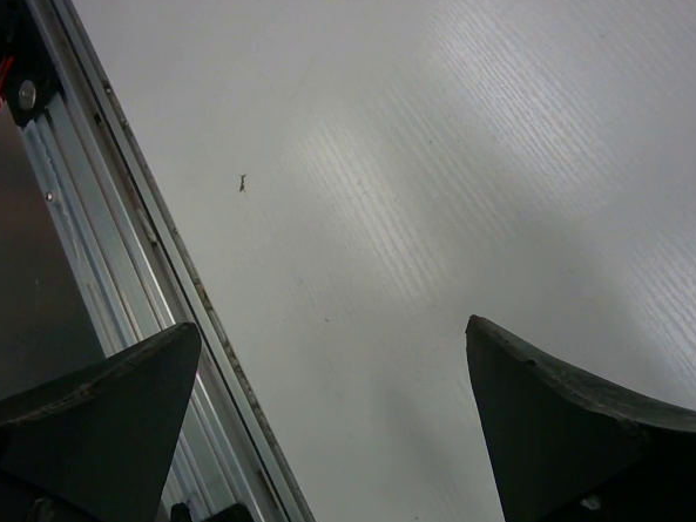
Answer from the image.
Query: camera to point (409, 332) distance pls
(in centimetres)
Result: Close to 26.3 centimetres.
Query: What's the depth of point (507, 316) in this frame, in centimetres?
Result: Point (507, 316) sits about 23.8 centimetres away.
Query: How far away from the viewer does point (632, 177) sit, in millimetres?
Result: The camera is 213 millimetres from point (632, 177).
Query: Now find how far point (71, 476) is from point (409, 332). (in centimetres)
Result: Just about 20.2 centimetres.
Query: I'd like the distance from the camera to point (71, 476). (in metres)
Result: Somewhere near 0.080 metres.
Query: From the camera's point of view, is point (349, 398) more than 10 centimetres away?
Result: Yes
